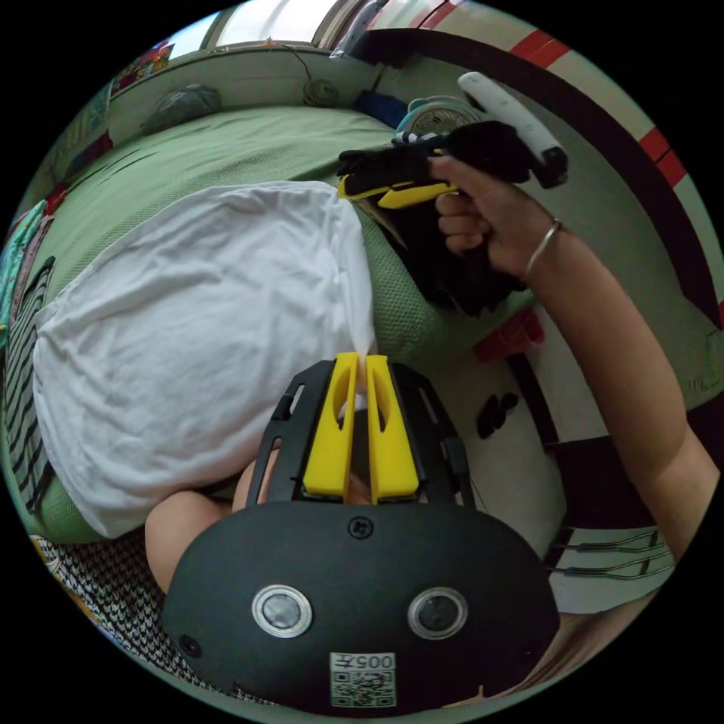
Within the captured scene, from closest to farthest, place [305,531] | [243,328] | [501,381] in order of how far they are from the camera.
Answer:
[305,531]
[243,328]
[501,381]

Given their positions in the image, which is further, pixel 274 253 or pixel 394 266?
pixel 394 266

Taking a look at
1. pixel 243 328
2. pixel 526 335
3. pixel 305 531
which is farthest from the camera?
pixel 526 335

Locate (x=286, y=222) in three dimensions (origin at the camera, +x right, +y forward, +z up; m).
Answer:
(-0.124, 0.276, 0.226)

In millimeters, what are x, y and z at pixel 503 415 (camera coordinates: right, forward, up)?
(735, 983, -257)

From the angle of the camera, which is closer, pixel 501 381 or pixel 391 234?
pixel 391 234

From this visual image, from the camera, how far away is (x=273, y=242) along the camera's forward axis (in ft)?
0.862

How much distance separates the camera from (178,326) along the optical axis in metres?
0.191

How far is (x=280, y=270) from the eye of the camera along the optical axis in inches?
10.00

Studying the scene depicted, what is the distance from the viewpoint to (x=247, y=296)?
9.11 inches

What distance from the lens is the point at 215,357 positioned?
0.656 feet

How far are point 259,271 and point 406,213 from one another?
24.1 cm

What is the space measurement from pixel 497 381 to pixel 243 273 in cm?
129.1

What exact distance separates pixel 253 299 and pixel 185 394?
13.7 centimetres

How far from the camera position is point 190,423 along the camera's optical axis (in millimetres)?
178

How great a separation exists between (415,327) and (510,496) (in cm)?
129.3

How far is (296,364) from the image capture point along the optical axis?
0.230m

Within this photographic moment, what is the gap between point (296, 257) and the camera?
0.872ft

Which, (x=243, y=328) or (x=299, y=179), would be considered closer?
(x=243, y=328)

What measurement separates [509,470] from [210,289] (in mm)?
1454

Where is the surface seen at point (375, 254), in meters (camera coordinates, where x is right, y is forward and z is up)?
(0.015, 0.320, 0.183)

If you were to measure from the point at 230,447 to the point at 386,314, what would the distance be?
0.259m

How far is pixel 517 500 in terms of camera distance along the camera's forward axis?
94.9 centimetres
